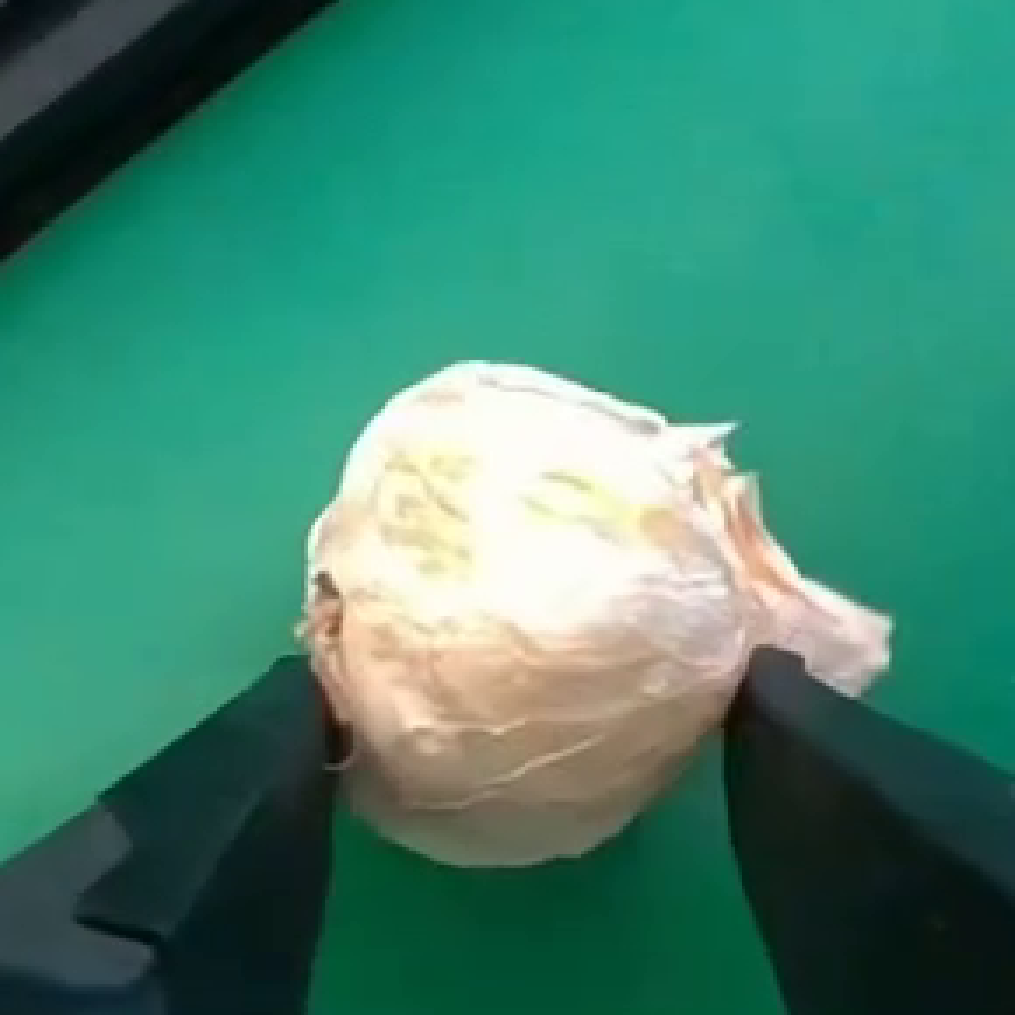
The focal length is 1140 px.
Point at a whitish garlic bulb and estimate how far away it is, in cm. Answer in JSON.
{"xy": [526, 603], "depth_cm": 9.4}
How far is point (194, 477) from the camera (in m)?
0.127
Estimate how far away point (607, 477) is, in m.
0.101
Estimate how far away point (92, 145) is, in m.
0.133
